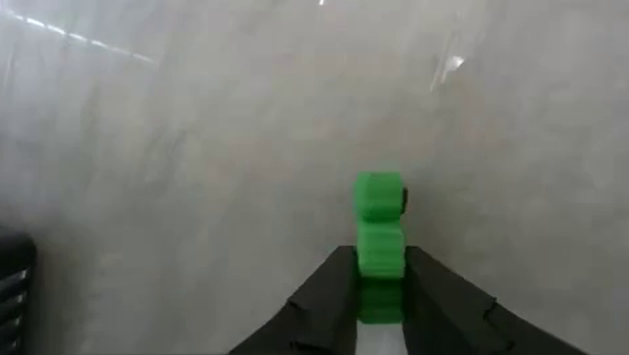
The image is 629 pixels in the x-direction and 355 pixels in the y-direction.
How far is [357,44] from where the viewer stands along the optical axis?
105 millimetres

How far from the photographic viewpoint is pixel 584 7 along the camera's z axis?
9.4 cm

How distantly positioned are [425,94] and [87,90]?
0.09 m

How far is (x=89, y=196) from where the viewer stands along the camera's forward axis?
0.12m

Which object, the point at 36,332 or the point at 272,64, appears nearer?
the point at 272,64

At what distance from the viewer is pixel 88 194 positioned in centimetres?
12.3

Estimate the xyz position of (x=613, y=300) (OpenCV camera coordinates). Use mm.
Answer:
(73, 30, 99)

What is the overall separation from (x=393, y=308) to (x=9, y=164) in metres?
0.11

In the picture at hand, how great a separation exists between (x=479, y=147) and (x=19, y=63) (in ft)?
0.41

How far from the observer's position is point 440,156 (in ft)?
0.34

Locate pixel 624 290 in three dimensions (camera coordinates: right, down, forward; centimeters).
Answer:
(7.5, 2.7, 9.8)

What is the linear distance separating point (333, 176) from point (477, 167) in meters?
0.04

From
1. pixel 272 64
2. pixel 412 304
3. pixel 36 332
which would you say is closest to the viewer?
pixel 412 304

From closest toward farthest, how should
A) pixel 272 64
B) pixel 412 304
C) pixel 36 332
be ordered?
pixel 412 304, pixel 272 64, pixel 36 332

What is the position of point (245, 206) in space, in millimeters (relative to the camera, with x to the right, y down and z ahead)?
(-18, 8, 115)

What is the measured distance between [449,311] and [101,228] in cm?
9.8

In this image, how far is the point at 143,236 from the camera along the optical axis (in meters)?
0.12

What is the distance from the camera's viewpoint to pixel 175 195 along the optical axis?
11.8 cm

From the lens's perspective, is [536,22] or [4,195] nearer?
[536,22]

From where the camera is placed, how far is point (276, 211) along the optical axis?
11.3cm

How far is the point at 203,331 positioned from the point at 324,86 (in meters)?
0.07

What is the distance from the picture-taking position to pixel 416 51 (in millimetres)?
102

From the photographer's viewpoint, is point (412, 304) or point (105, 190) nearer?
point (412, 304)
